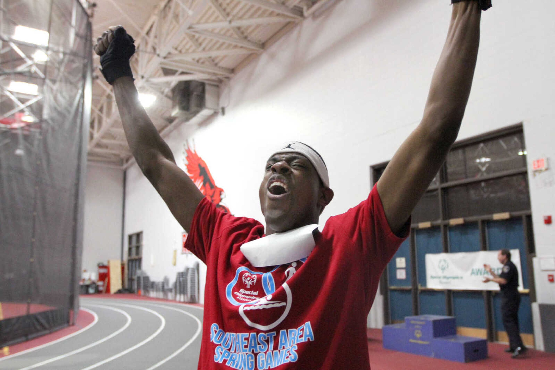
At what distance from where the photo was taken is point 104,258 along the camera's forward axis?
2606cm

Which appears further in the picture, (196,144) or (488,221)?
(196,144)

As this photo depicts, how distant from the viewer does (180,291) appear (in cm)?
1797

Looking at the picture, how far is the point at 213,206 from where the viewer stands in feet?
5.44

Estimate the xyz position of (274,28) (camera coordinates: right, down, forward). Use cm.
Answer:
(-7, -452, 1291)

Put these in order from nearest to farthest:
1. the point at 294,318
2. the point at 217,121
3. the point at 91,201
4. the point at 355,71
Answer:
the point at 294,318 → the point at 355,71 → the point at 217,121 → the point at 91,201

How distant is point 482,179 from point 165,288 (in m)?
15.2

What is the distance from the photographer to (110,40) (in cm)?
180

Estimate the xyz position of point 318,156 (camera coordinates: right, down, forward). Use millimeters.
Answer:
(144, -101, 1590)

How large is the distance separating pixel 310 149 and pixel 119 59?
0.87 m

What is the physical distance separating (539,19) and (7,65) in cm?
857

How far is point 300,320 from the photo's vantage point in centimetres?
122

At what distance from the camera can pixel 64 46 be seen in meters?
9.67

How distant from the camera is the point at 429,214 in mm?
8758

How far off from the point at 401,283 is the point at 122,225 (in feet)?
69.4

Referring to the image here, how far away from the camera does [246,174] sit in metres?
13.9

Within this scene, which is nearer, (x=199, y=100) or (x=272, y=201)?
(x=272, y=201)

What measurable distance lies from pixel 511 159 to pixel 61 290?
9157mm

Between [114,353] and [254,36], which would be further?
[254,36]

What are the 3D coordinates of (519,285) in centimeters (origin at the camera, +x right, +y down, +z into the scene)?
(387, 161, 714)

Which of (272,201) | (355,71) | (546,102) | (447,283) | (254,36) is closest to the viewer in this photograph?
(272,201)

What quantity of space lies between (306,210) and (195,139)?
1650 cm

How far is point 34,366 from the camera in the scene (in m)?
5.96
